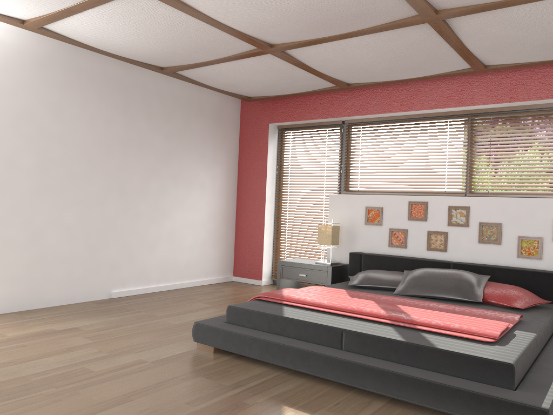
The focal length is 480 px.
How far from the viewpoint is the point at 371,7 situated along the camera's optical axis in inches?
124

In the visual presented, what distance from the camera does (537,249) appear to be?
427 centimetres

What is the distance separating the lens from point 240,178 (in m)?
6.48

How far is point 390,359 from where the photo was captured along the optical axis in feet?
8.68

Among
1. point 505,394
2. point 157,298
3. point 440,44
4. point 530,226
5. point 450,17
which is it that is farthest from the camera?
point 157,298

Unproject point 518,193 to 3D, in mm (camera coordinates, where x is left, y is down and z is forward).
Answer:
(-2337, -138, 4621)

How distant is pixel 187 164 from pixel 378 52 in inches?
107

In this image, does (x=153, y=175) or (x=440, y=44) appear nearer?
(x=440, y=44)

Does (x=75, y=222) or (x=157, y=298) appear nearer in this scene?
(x=75, y=222)

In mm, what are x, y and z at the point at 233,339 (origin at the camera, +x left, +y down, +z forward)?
(279, 859, 3116)

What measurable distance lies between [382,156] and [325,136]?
2.60 feet

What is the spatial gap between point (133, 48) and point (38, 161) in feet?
4.37

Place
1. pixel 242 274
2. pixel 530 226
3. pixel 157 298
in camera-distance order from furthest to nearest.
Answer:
pixel 242 274 → pixel 157 298 → pixel 530 226

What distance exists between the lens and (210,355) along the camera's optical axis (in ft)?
10.5

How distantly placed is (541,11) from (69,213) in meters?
4.18

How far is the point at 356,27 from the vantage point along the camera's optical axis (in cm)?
352

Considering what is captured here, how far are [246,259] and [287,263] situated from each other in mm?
1179

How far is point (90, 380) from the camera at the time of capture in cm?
267

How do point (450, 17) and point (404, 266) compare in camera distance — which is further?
point (404, 266)

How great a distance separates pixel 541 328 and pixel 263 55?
309 cm

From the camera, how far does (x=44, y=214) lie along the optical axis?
4365 millimetres

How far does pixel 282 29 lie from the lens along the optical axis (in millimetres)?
3575

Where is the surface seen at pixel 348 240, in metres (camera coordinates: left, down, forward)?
(-0.80, 0.37, 5.38)
